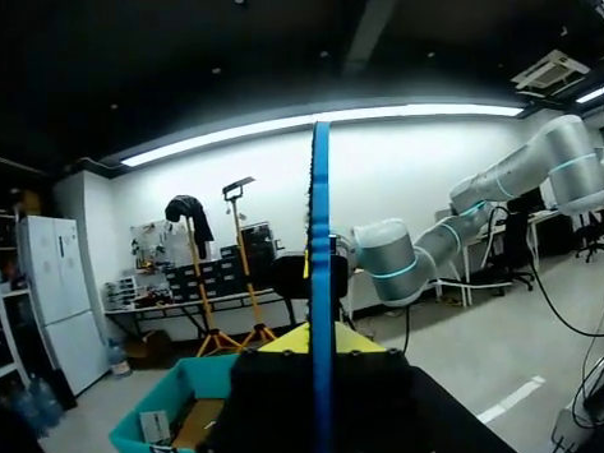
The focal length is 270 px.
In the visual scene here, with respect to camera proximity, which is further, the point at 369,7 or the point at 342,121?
the point at 342,121

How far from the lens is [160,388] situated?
0.51 meters

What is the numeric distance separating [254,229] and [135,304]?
1815 millimetres

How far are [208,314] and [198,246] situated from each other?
2.325 feet

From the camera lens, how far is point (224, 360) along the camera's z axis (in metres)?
0.66

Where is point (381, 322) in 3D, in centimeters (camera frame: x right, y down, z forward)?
(92.1, 113.0, 292.9)

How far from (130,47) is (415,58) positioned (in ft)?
11.99

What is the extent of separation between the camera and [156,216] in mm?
3254

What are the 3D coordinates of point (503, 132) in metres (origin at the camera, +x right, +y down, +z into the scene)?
(3.307, -1.590, 3.325)

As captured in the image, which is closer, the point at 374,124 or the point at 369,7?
the point at 369,7

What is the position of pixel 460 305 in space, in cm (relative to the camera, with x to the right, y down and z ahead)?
(183.4, 92.9, 264.8)

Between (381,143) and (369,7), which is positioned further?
(381,143)

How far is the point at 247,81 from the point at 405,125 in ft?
7.19

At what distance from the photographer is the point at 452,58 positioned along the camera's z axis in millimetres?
2934

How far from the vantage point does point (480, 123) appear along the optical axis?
332.6cm

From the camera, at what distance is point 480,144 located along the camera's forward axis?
329.9 cm

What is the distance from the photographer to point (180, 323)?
3114 millimetres

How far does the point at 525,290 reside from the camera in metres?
2.29

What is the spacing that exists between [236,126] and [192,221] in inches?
47.17

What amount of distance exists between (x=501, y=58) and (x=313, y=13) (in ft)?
10.16

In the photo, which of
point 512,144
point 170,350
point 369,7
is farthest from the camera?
point 512,144

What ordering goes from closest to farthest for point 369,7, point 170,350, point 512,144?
point 369,7, point 170,350, point 512,144

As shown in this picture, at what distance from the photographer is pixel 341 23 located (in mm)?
2383
